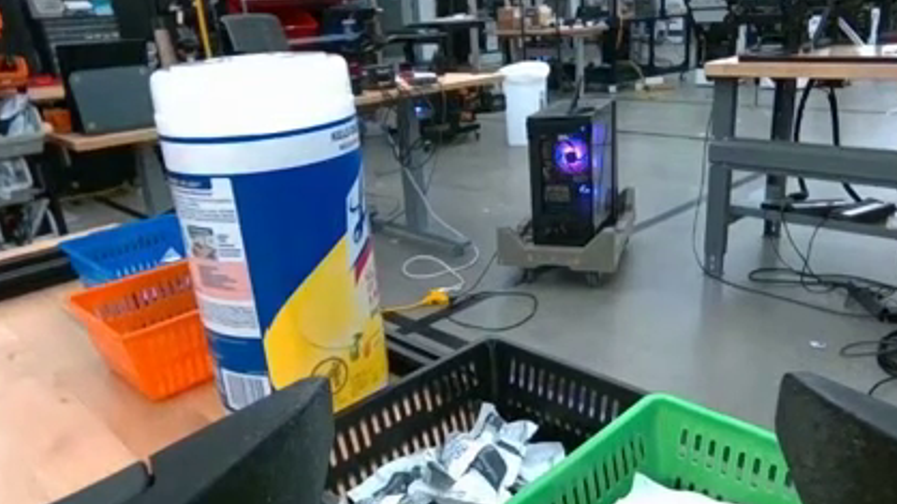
Estimate how much forward motion is left before the fingertips draw level with the black bin near (x=548, y=393).
A) 54 millimetres B) 113 millimetres C) 236 millimetres
=> C
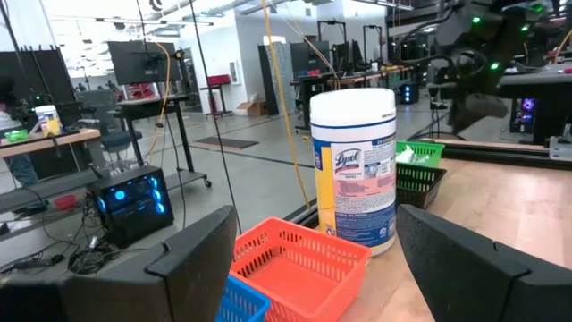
Estimate how much forward motion is left before the fingertips draw level with the orange bin near (x=300, y=265).
A) 214 millimetres B) 111 millimetres
=> A
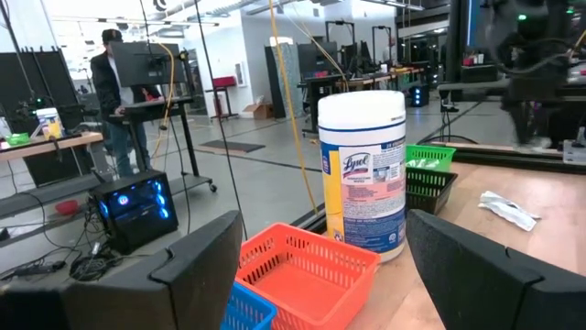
Estimate how much forward motion is left before the fingertips draw level with the blue bin near (x=251, y=312).
A) 112 millimetres B) 168 millimetres
=> A
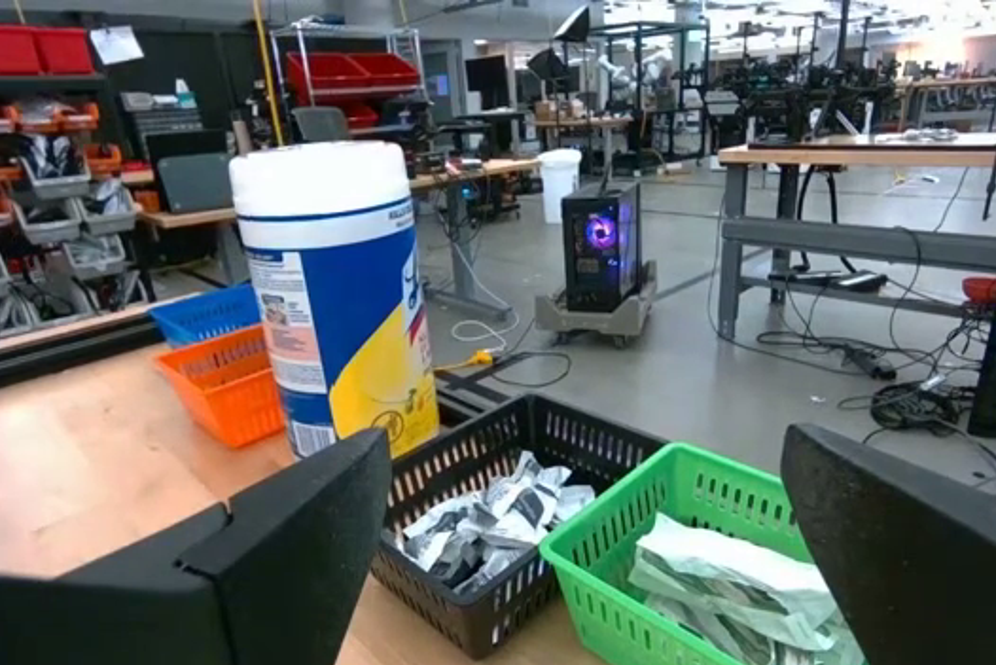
Estimate how much forward motion is left before the fingertips draw level with the black bin near (x=580, y=442).
A) 236 millimetres B) 52 millimetres C) 501 millimetres D) 111 millimetres
=> A
